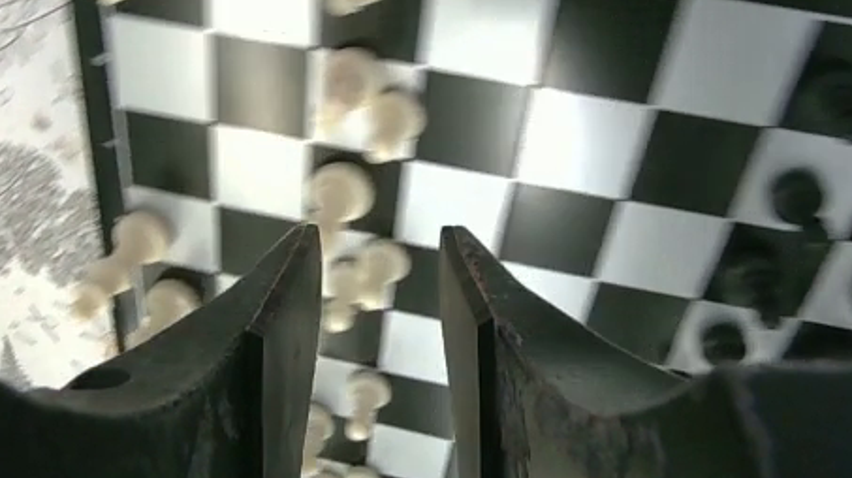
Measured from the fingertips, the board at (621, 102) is 9.2cm away.
